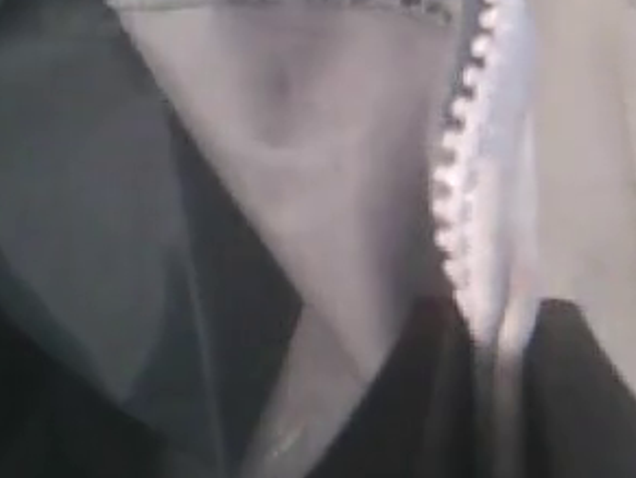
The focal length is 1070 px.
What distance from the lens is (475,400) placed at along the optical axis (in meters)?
0.10

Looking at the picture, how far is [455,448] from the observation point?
0.09 metres

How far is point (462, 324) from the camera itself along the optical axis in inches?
4.27

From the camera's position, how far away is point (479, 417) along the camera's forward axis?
9.7 centimetres

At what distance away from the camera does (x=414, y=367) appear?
0.328ft

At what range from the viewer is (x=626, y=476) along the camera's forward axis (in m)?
0.08
